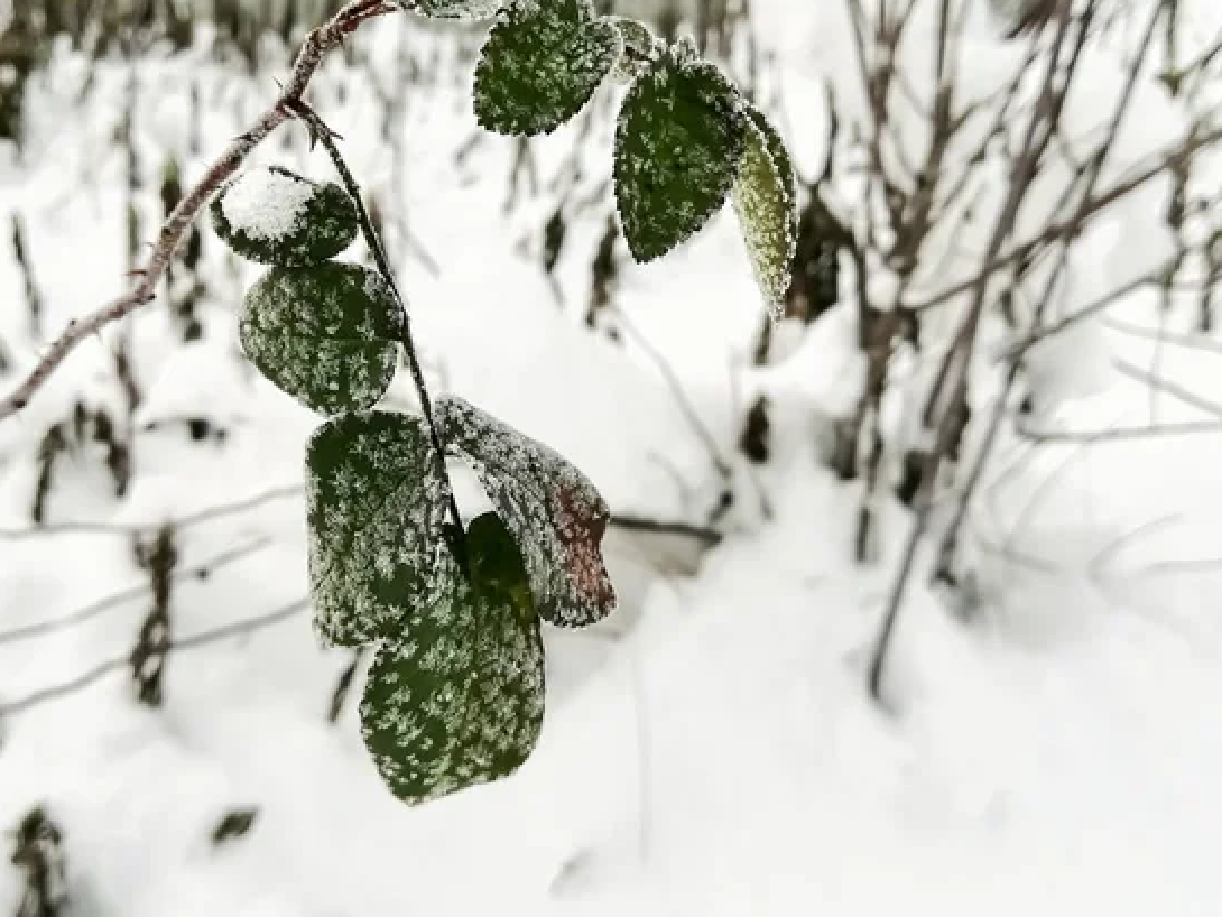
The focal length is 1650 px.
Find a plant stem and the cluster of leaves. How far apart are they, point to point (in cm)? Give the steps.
Plant stem: pixel (391, 279), depth ~ 18.5 cm
Cluster of leaves: pixel (402, 458), depth ~ 18.3 cm
Difference in the image plane ~ 2.0 cm
Depth difference = 18.5 - 18.3 = 0.2 cm
Distance = sqrt(difference in the image plane**2 + depth difference**2) = sqrt(2.0**2 + 0.2**2) = 2.0 cm
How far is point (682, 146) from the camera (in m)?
0.165
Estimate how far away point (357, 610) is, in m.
0.179
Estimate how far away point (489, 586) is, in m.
0.182
